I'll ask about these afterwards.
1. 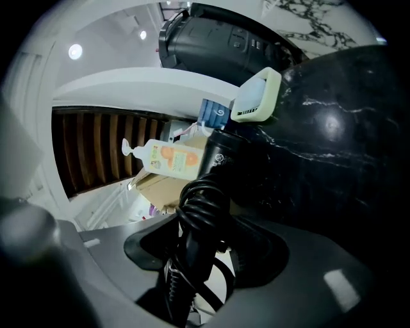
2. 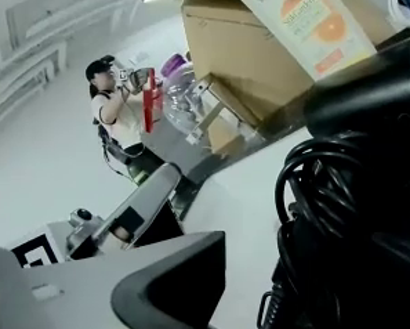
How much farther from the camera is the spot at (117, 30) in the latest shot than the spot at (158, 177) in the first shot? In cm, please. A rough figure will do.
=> 226 centimeters
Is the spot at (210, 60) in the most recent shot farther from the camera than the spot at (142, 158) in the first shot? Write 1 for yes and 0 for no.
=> 1
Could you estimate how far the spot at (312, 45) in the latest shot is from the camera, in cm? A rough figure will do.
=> ~21 centimeters
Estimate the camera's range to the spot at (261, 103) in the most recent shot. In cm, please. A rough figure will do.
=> ~46 centimeters
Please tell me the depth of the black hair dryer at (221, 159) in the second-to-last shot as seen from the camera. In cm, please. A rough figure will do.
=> ~12 centimeters
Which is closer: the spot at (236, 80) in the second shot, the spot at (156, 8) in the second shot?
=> the spot at (236, 80) in the second shot
